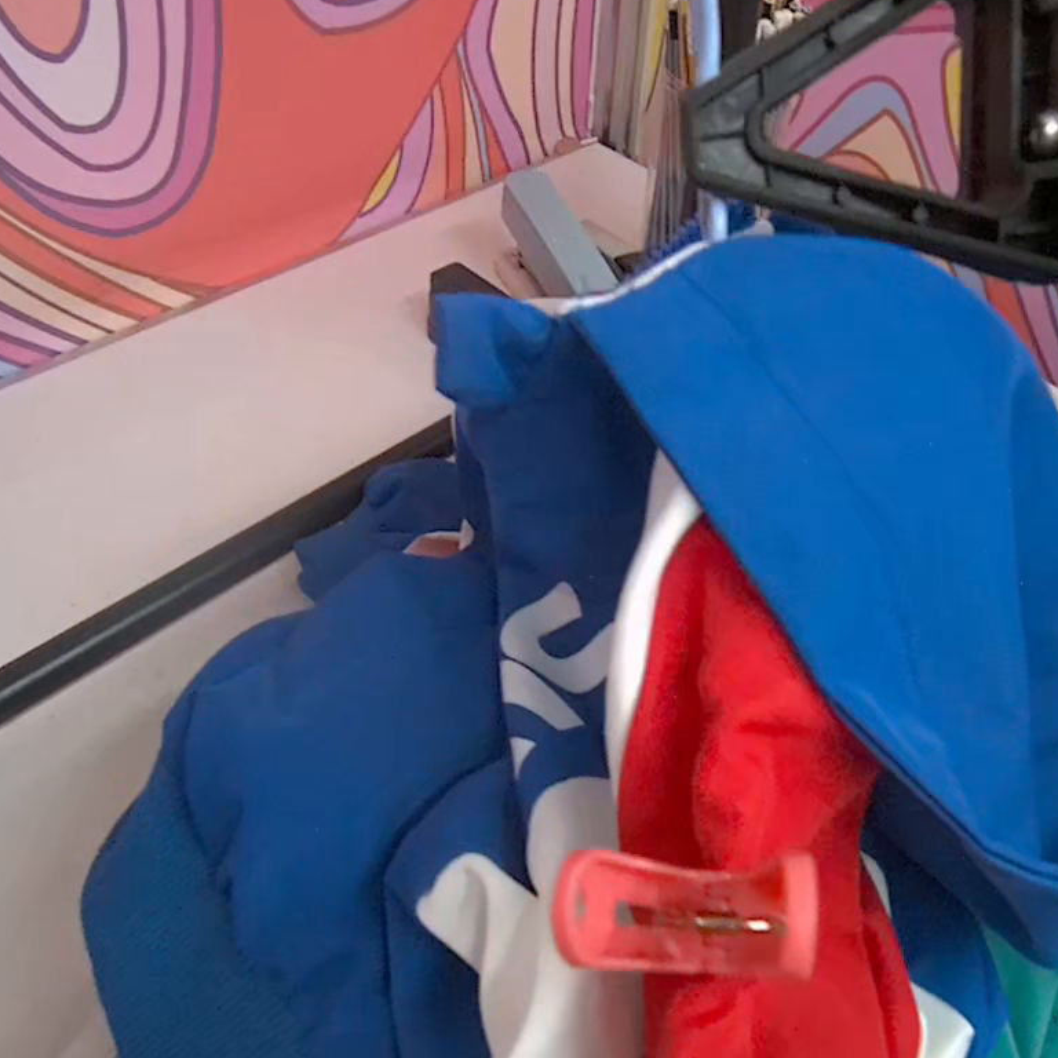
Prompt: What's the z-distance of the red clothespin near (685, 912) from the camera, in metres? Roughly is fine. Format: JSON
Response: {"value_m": 0.13}

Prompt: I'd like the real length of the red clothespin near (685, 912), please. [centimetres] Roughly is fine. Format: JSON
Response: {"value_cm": 4}

